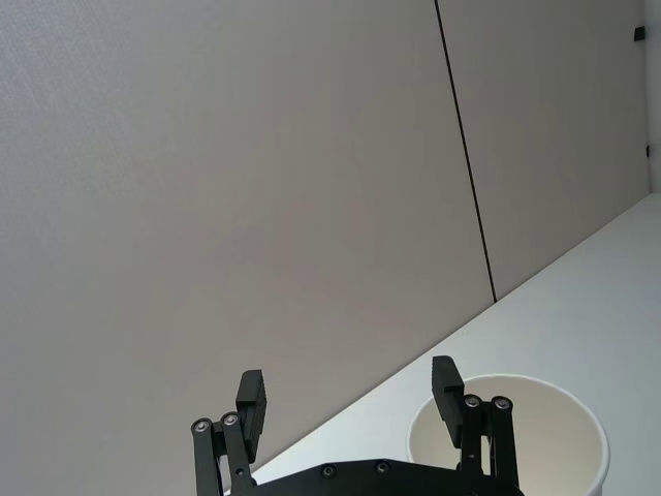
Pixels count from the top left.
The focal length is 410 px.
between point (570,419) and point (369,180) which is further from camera Point (369,180).
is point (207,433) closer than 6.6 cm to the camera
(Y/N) N.
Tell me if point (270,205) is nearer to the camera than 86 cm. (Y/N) Y.
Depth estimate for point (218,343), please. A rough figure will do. About 34 cm.
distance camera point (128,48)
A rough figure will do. About 28 cm.
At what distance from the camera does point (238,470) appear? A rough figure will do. About 13 cm.
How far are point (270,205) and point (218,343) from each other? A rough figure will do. About 12 cm.
